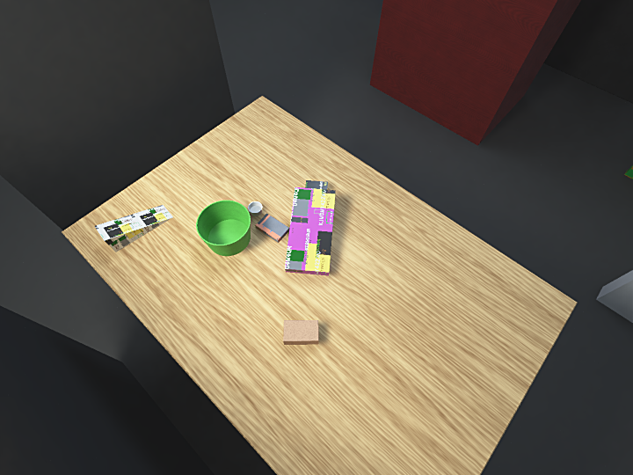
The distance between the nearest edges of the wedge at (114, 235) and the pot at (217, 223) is 95 millimeters.
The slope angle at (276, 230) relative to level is 0°.
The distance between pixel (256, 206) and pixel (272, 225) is 72 millimeters.
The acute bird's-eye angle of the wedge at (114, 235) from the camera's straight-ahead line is 48°.
